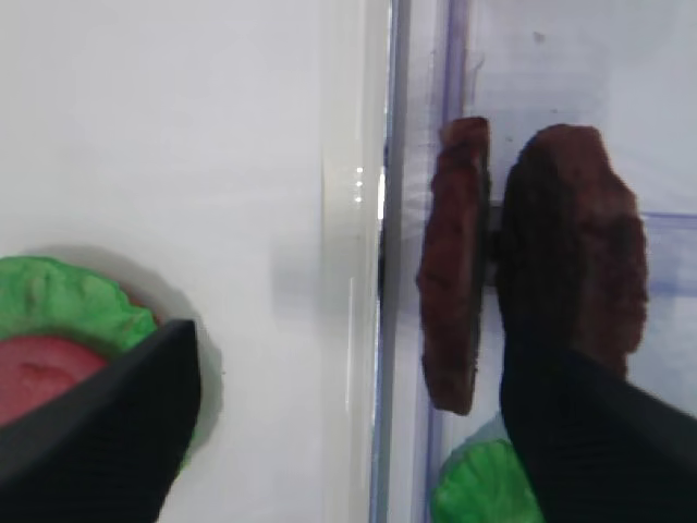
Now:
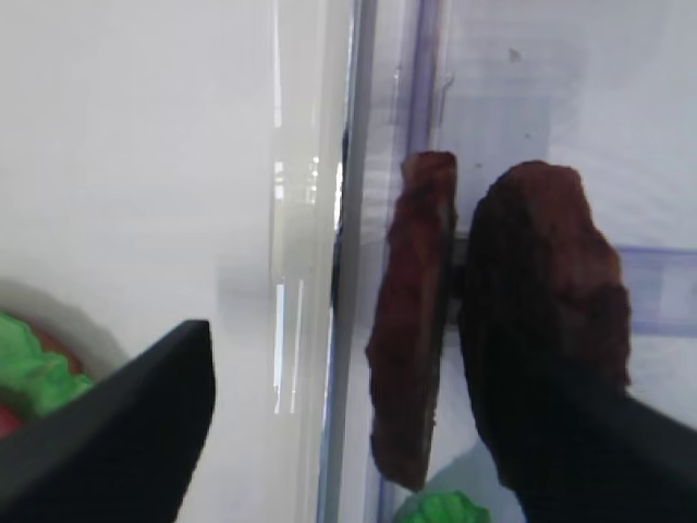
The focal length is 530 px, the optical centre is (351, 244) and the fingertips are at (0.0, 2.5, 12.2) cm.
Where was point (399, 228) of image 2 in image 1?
[440, 177]
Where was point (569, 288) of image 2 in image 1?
[591, 219]
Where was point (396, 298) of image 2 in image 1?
[441, 232]
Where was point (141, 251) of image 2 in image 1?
[208, 222]
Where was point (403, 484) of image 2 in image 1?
[450, 409]
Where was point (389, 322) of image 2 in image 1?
[435, 253]
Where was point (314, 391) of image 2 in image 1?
[364, 368]
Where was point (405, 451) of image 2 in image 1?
[453, 366]
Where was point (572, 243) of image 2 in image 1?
[593, 185]
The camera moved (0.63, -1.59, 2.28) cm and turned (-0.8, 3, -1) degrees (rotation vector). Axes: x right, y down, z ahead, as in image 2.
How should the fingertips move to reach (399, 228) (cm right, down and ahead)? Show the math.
In image 1: (440, 177)
Lens distortion: small
With the camera's turn undone = (440, 177) rotated by (0.8, -3, 1) degrees = (413, 171)
Parallax in y = 171 − 228 = -57 px
Pixels from centre = 171 − 244 = -73 px
Depth = (focal length × move down − pixels from centre × move ahead) ÷ parallax = (530 × (-1.59) − (-73) × 2.28) ÷ (-57) = (-842.7 − (-166.44)) ÷ (-57) = -676.26 ÷ (-57) = 11.9 cm
Right of the camera = (x − centre x) × depth ÷ focal length = (399 − 351) × 11.9 ÷ 530 = 1.1 cm
Down from the camera = (y − centre y) × depth ÷ focal length = (228 − 244) × 11.9 ÷ 530 = -0.4 cm
Offset = (right, down, depth) − fingertips = (1.1, -0.4, 11.9) − (0.0, 2.5, 12.2) = (1.1, -2.9, -0.3) cm
Between the fingers? no
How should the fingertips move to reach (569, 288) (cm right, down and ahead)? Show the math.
In image 1: (591, 219)
Lens distortion: small
With the camera's turn undone = (591, 219) rotated by (0.8, -3, 1) degrees = (559, 216)
Parallax in y = 216 − 288 = -72 px
Pixels from centre = 216 − 244 = -28 px
Depth = (focal length × move down − pixels from centre × move ahead) ÷ parallax = (530 × (-1.59) − (-28) × 2.28) ÷ (-72) = (-842.7 − (-63.84)) ÷ (-72) = -778.86 ÷ (-72) = 10.8 cm
Right of the camera = (x − centre x) × depth ÷ focal length = (569 − 351) × 10.8 ÷ 530 = 4.4 cm
Down from the camera = (y − centre y) × depth ÷ focal length = (288 − 244) × 10.8 ÷ 530 = 0.9 cm
Offset = (right, down, depth) − fingertips = (4.4, 0.9, 10.8) − (0.0, 2.5, 12.2) = (4.4, -1.6, -1.4) cm
Between the fingers? no
